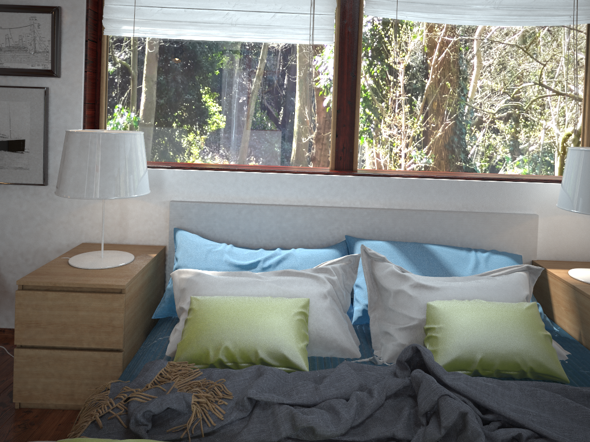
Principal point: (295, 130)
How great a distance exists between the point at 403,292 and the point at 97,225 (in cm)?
158

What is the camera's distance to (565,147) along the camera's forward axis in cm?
271

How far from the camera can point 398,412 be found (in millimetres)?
1333

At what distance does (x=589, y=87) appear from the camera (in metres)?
2.68

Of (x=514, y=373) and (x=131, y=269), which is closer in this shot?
(x=514, y=373)

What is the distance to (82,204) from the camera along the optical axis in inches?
102

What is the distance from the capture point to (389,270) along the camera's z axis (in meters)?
2.08

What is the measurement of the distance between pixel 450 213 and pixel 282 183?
0.87m

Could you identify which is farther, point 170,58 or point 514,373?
point 170,58

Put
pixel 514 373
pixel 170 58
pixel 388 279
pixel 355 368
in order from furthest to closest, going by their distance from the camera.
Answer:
pixel 170 58, pixel 388 279, pixel 514 373, pixel 355 368

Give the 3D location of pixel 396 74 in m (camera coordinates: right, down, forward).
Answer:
(0.55, -0.30, 2.71)

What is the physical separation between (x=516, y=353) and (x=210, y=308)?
109 centimetres

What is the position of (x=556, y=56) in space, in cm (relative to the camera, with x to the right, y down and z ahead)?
(140, -39, 270)

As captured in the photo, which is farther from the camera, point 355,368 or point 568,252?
point 568,252

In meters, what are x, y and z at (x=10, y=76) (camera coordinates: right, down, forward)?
(-1.45, -0.27, 2.57)

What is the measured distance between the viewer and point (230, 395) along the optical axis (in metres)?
1.45

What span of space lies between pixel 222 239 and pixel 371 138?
950mm

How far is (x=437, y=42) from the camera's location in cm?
270

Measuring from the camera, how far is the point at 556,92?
2707mm

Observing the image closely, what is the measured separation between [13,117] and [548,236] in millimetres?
2795

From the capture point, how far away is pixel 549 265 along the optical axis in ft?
8.10

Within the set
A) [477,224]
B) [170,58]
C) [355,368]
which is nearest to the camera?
[355,368]

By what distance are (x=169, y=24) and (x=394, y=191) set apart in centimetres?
147
